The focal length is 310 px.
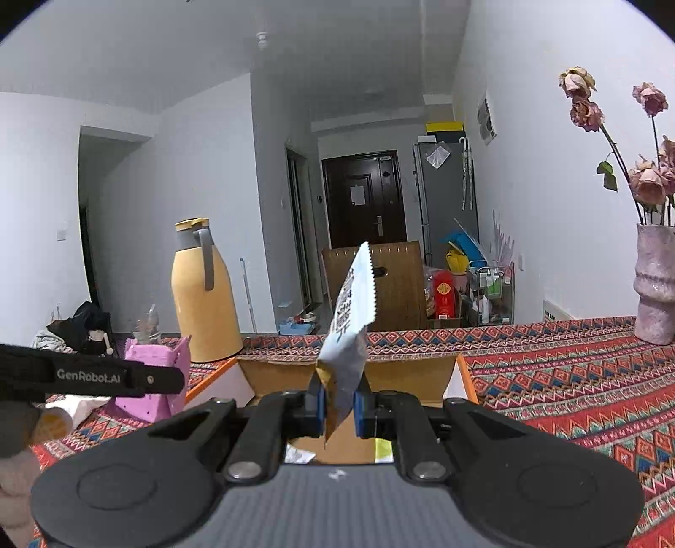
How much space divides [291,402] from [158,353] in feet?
0.514

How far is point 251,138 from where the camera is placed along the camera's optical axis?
100.28 inches

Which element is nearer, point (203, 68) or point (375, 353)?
point (375, 353)

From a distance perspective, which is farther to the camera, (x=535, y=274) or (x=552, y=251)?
(x=535, y=274)

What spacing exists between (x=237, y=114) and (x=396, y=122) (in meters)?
2.574

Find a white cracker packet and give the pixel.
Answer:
(352,320)

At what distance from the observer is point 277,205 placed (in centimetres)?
309.9

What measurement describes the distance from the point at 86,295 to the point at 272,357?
8.360 ft

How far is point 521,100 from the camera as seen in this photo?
3.746 ft

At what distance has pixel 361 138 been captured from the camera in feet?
14.253

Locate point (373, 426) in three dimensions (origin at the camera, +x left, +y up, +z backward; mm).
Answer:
(-11, -37, -91)

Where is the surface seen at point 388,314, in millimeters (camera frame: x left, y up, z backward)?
(-193, -40, -1199)

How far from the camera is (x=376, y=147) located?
14.260 feet

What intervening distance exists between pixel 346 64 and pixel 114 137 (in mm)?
2601

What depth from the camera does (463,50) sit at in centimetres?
183.5

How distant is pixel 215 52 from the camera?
1902 millimetres

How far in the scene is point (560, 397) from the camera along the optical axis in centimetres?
33.9

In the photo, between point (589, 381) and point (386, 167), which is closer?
point (589, 381)
